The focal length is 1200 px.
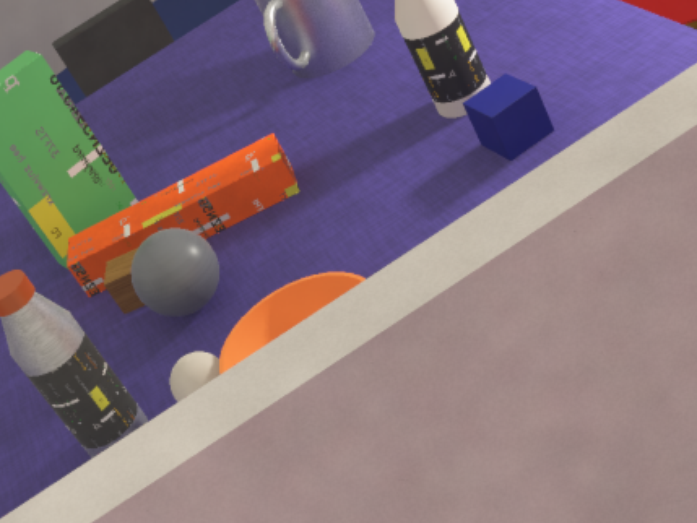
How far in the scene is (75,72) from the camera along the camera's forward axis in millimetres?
2396

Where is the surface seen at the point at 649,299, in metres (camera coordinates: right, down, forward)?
(0.070, 0.009, 0.288)

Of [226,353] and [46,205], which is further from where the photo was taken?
[46,205]

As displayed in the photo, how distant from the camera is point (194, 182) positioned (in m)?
0.993

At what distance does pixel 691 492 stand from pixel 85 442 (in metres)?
0.557

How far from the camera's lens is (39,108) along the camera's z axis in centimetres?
98.5

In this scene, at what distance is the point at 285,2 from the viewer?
1.083m

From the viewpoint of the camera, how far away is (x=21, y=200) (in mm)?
997

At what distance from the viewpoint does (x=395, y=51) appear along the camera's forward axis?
43.38 inches

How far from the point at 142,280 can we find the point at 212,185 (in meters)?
0.131

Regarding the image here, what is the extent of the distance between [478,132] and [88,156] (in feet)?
1.117

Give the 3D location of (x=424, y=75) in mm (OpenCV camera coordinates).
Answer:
(60, -146, 952)

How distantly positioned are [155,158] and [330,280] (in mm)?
397

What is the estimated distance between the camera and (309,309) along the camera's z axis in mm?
820

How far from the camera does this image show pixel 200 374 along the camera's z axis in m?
0.788
